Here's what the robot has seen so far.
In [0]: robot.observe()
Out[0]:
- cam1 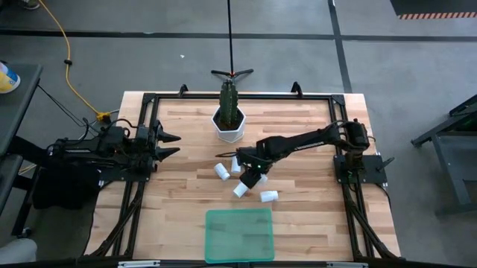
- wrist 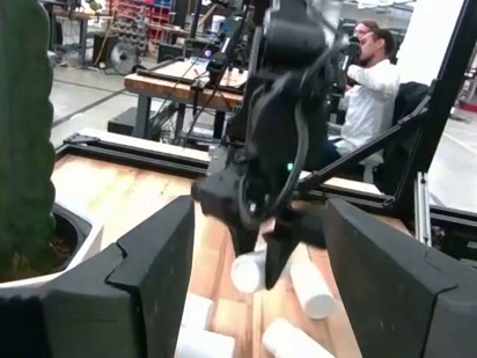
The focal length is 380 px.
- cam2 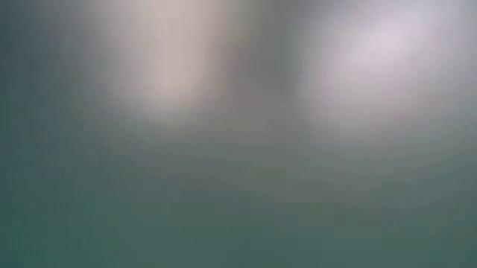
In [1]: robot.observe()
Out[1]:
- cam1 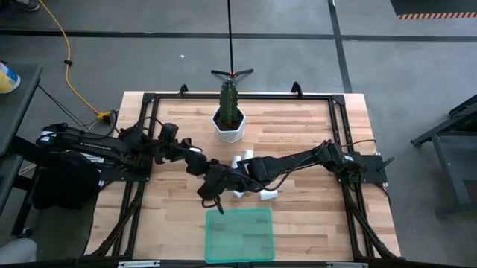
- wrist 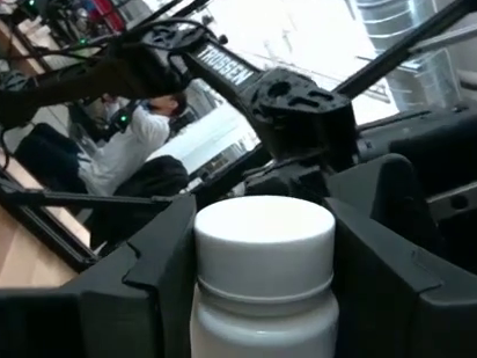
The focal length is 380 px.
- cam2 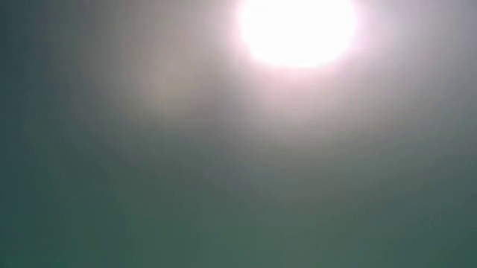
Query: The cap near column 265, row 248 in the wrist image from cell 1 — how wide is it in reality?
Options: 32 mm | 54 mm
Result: 32 mm
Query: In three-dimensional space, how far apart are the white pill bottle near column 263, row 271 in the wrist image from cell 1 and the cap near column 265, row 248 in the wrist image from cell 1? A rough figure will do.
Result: 5 mm
